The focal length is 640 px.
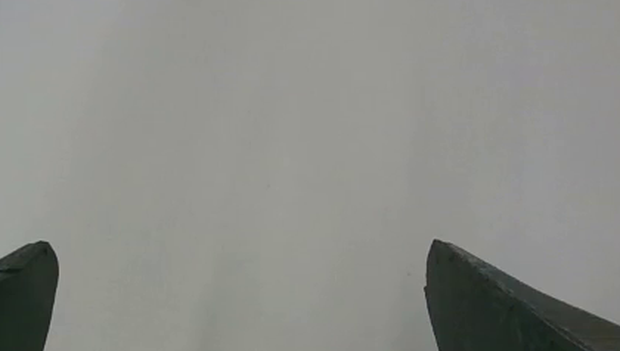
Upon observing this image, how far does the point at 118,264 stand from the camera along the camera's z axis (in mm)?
336

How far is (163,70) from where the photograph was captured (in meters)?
0.417

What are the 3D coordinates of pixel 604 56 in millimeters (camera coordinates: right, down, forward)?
(154, -63, 354)

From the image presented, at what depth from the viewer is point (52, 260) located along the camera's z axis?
14.2 centimetres

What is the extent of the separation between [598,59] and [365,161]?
0.442 ft

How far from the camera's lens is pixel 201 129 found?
38.0 cm

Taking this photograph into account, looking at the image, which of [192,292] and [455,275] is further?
[192,292]

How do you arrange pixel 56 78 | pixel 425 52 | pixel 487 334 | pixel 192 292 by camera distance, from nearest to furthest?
1. pixel 487 334
2. pixel 192 292
3. pixel 425 52
4. pixel 56 78

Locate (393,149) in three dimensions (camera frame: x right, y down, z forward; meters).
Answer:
(0.043, -0.014, 0.346)

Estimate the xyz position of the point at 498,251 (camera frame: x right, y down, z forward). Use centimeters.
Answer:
(8.5, 3.5, 30.3)

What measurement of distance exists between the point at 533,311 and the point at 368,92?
0.911 feet

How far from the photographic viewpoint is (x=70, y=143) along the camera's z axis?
39.4 centimetres

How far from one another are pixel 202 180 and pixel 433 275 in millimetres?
227

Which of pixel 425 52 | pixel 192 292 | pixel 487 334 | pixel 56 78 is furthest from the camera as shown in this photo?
pixel 56 78

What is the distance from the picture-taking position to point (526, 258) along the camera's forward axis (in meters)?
0.298

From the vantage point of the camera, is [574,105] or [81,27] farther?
[81,27]

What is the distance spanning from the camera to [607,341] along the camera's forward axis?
0.300ft

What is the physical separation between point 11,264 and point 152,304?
205 mm

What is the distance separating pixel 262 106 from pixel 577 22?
183 millimetres

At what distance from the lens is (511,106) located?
1.140 ft

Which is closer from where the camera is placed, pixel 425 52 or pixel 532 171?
pixel 532 171

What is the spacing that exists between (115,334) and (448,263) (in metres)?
0.224

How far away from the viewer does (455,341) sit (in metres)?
0.133
